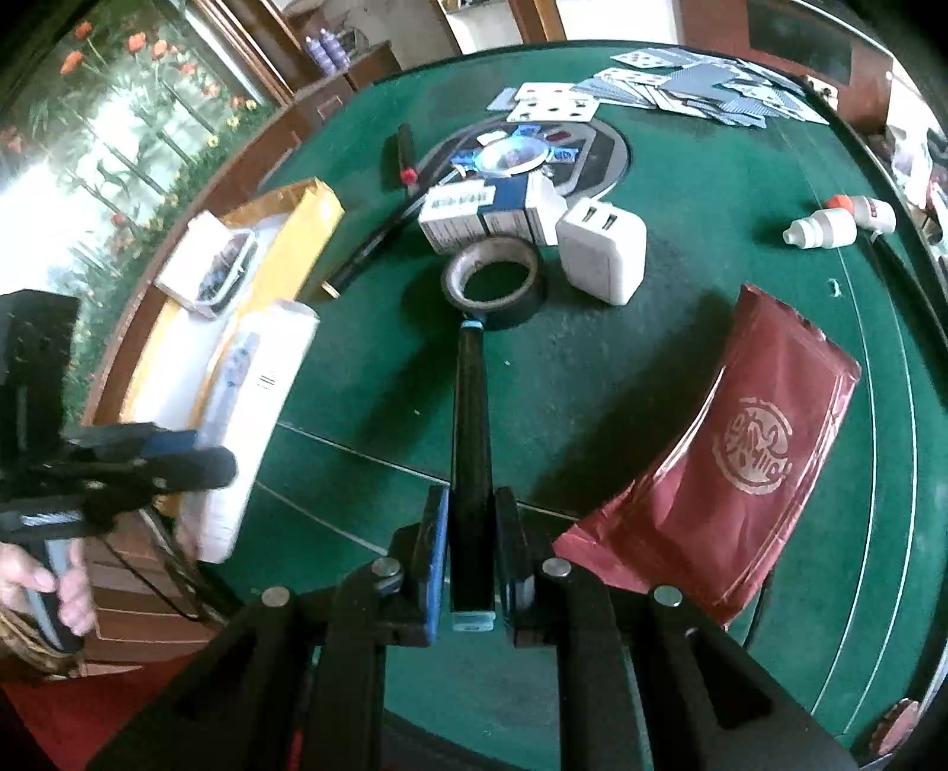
### If the dark red pouch were exchanged with the tape roll, would the dark red pouch have to travel leftward in the camera's view?
yes

### If both were identical tools, which would look smaller to this wrist camera, the tape roll or the dark red pouch?
the tape roll

### Suppose a gust pushed the dark red pouch leftward in the camera's view. Would that bring it nearer to the tape roll side to side?
yes

### Subtracting the camera distance of the dark red pouch from that of the tape roll, is the result positive or negative?
positive

### Suppose you tipped the photo onto its side so its top edge faced right. Which of the dark red pouch or the tape roll would sit nearer the right edge?
the tape roll

### Sliding a ruler held flat across the picture from its bottom edge upward, which of the tape roll or the dark red pouch does the ruler reach first?
the dark red pouch

